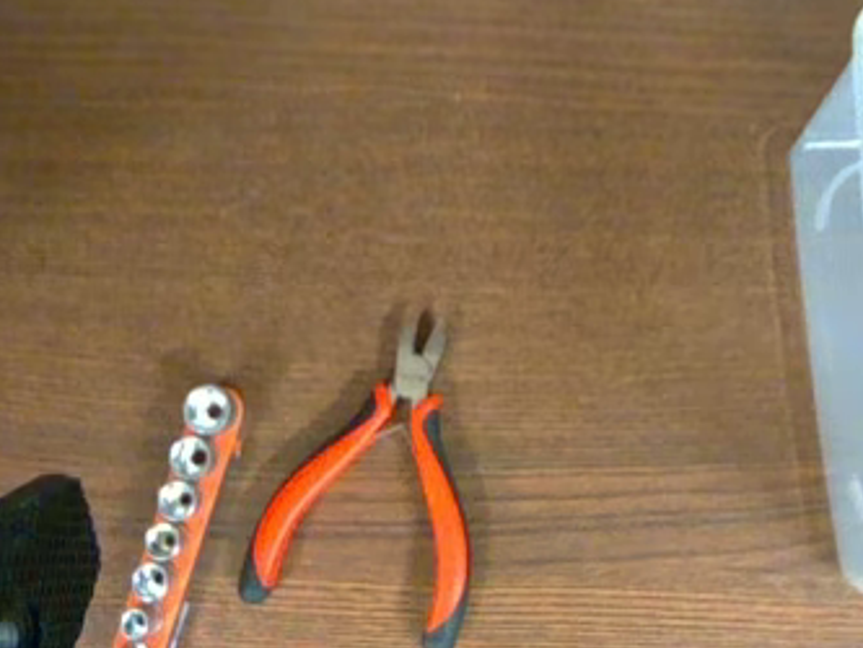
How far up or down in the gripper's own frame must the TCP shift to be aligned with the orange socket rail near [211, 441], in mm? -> down: 120
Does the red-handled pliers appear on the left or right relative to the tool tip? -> left
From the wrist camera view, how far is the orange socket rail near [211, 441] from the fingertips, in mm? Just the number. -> 215
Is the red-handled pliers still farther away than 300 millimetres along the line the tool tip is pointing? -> no
